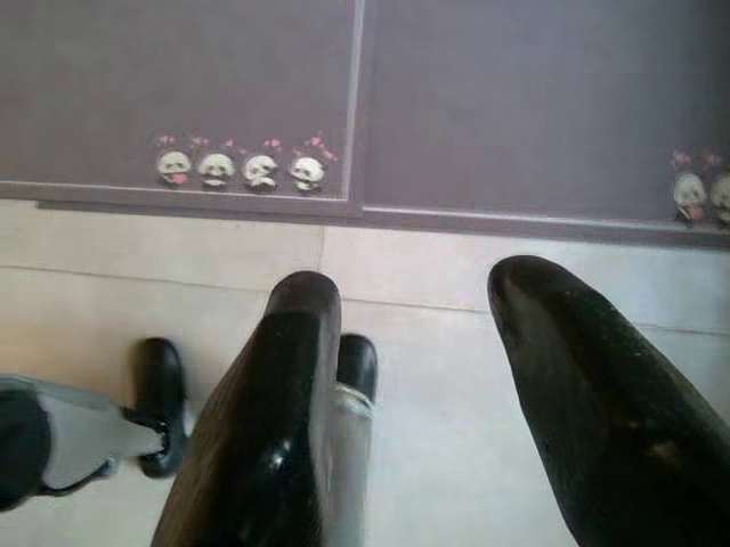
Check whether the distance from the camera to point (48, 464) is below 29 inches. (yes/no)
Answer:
Yes.
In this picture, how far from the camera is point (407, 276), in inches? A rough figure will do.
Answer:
25 inches.
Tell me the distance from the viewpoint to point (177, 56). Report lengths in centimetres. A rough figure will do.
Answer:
63 centimetres.
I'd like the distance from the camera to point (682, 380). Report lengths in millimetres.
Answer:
64 millimetres.
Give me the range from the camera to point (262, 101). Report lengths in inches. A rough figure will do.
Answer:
25 inches.
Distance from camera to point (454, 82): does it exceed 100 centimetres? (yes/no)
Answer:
No.
